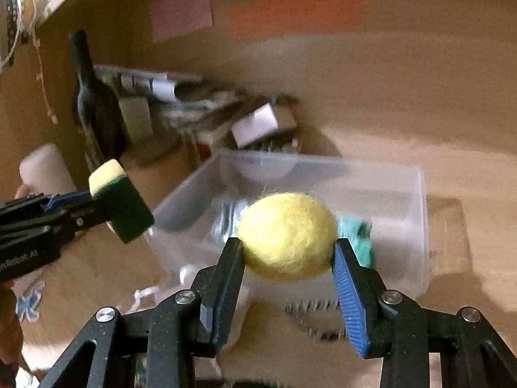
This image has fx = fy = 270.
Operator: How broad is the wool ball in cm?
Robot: 4.0
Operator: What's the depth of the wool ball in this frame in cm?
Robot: 10.5
